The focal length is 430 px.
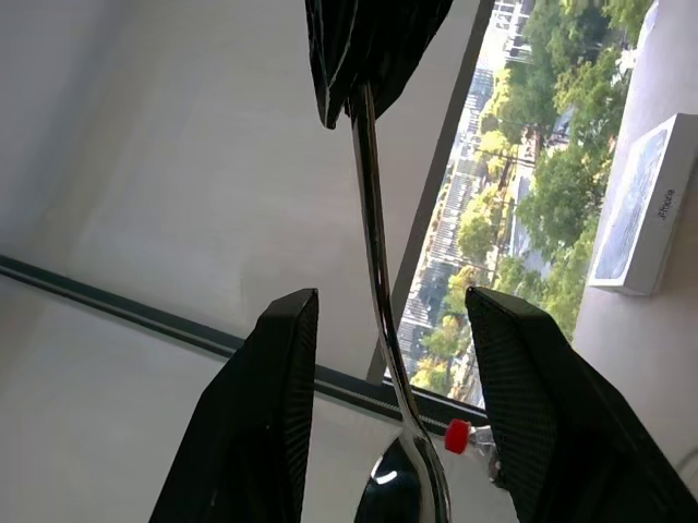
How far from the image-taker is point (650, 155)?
0.414 meters

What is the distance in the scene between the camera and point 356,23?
3.69 inches

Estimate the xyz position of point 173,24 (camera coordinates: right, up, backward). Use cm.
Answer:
(-34.0, 44.6, -77.4)

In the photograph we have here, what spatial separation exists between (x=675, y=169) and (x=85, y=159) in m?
0.890

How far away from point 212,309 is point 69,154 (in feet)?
1.392

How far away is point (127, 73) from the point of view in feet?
2.565

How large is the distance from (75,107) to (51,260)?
0.956 ft

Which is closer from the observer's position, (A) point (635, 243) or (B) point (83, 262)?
(A) point (635, 243)

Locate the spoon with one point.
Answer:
[372, 245]

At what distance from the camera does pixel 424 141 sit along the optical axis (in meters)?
0.644

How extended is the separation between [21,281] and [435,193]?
754mm

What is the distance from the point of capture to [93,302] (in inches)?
28.94

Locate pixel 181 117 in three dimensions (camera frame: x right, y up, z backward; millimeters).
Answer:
(-319, 270, -763)

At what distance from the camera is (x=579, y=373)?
68 millimetres

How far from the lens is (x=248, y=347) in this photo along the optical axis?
7.6 centimetres

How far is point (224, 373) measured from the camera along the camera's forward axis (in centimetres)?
7.1

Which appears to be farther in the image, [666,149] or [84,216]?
[84,216]

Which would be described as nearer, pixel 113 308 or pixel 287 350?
pixel 287 350
